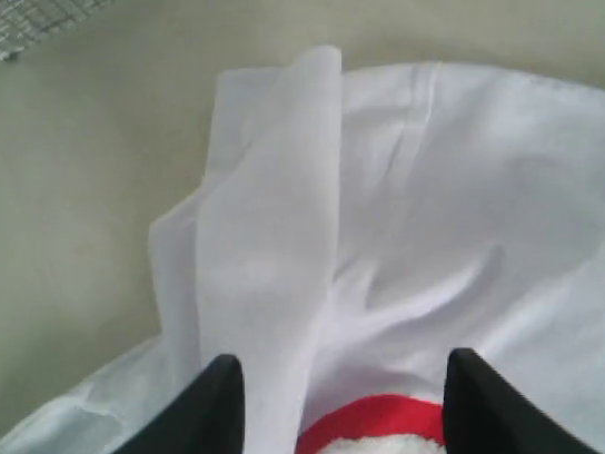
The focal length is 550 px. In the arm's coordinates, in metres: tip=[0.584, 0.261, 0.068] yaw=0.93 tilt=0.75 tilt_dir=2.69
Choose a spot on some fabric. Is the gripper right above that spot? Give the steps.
Fabric: at (385, 217)
Going straight down, the gripper lands at: (370, 415)
Offset right in the picture ≈ 0.005 m
Offset up in the picture ≈ 0.066 m
Picture right, in the arm's axes = (cos(yaw), sin(yaw)) = (cos(0.93), sin(0.93)) = (0.598, 0.802)
Picture up, in the arm's axes = (-sin(yaw), cos(yaw)) = (-0.802, 0.598)
Move = offset right × picture right + offset up × picture up = 0.005 × (0.598, 0.802) + 0.066 × (-0.802, 0.598) = (-0.050, 0.043) m
Target = tip + move = (0.584, 0.261) + (-0.050, 0.043) = (0.534, 0.304) m
Distance to move = √((-0.050)² + 0.043²) = 0.066 m
Lined up (within 0.02 m)? 0.066 ≥ 0.02, so no
